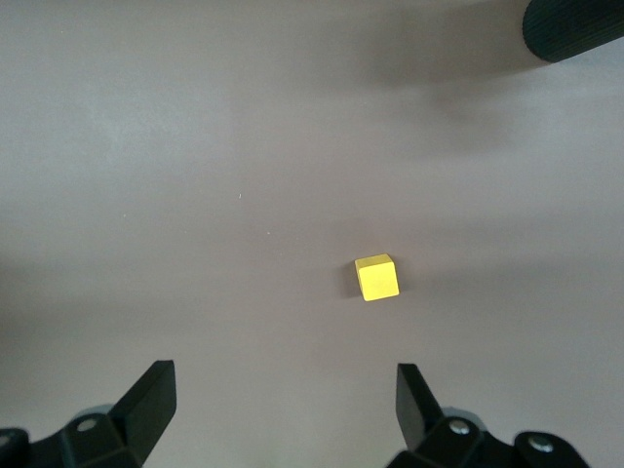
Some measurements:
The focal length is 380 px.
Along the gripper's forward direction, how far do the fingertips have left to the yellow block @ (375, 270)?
14.0 in
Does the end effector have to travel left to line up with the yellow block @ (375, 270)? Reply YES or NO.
NO
